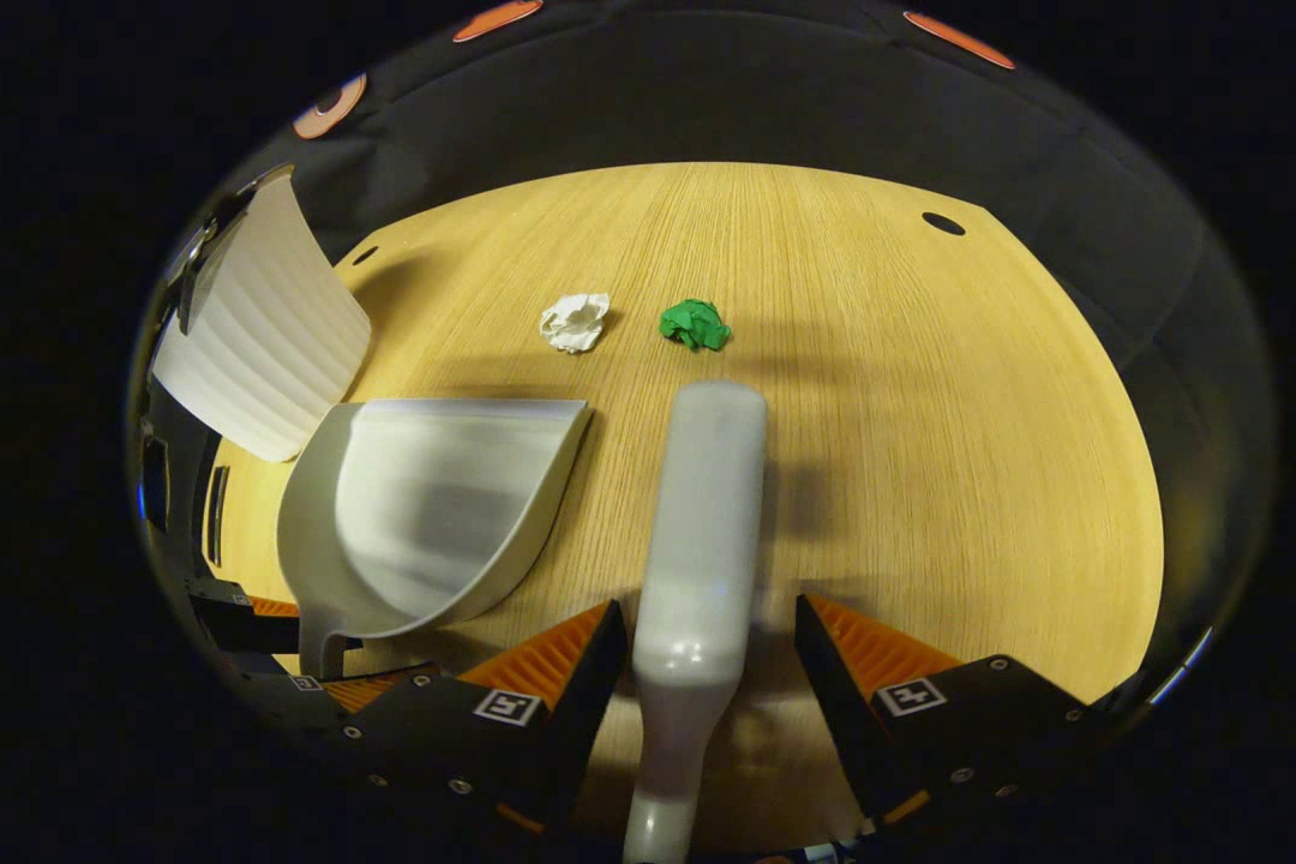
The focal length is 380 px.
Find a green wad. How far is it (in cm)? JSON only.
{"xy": [695, 323], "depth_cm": 20.3}
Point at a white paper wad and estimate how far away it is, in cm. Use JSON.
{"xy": [574, 321], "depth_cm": 20.1}
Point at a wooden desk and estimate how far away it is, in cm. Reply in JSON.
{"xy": [943, 419], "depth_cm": 18.2}
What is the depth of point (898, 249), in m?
0.26
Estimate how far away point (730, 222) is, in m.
0.28
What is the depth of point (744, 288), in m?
0.23
